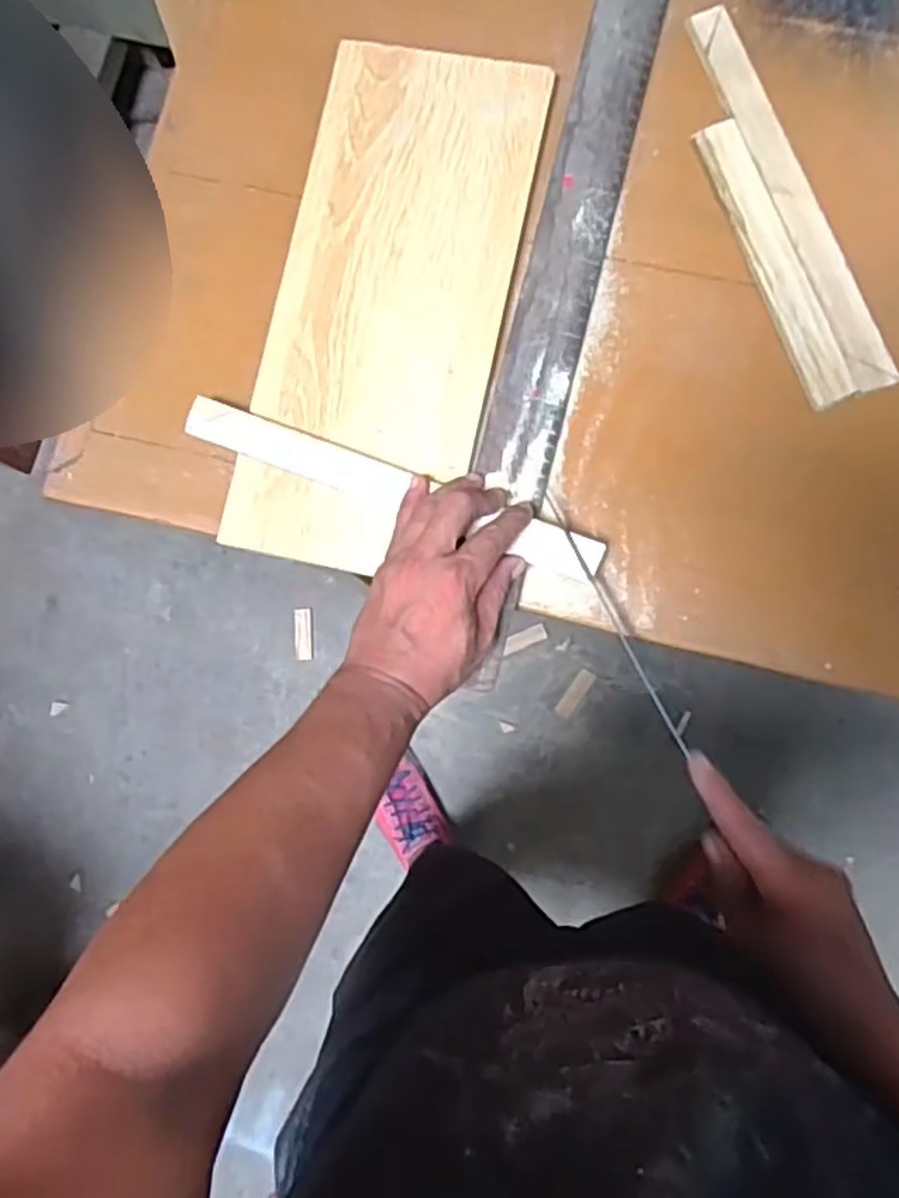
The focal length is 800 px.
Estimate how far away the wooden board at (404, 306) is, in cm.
55.0
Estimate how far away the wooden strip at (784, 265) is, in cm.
53.6
